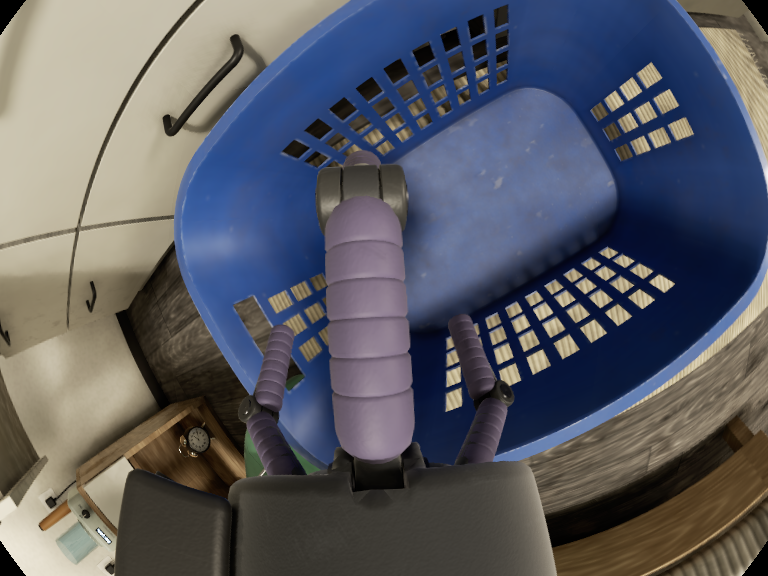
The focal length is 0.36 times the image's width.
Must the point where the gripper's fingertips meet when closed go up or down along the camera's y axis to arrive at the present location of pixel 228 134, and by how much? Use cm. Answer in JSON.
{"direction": "up", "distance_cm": 13.4}

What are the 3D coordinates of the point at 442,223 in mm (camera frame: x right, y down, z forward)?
(90, -99, 412)

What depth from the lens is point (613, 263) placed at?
276 millimetres

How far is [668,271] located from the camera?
188mm

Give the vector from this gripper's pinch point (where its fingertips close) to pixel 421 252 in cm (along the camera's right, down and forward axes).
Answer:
(6.7, -5.5, 30.0)

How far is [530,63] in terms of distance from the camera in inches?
10.16

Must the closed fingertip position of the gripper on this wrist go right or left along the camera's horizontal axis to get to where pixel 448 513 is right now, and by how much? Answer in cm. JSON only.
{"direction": "right", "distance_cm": 1.7}

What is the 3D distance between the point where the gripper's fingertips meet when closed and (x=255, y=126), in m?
0.194

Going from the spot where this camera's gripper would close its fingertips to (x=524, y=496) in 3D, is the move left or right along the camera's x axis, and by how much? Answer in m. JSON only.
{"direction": "right", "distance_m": 0.034}

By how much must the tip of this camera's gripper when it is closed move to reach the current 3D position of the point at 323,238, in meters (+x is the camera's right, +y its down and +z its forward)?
(-0.089, -0.079, 0.299)

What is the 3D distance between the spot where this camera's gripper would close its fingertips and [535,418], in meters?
0.186

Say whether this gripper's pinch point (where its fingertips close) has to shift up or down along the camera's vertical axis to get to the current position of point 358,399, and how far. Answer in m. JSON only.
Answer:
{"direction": "down", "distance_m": 0.017}

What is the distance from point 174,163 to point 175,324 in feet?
2.063

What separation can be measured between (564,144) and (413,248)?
30.3 cm

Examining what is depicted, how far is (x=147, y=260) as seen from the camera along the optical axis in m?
0.493

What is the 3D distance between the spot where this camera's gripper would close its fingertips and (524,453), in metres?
0.190

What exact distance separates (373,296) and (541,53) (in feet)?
1.397

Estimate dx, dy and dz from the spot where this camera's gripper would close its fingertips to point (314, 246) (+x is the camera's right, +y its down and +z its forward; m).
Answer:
(-0.099, -0.063, 0.278)

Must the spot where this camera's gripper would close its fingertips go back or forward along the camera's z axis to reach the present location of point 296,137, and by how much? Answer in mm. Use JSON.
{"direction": "forward", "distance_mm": 115}

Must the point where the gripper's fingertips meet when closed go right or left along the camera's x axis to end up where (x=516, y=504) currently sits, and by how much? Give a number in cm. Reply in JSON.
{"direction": "right", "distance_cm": 3.1}
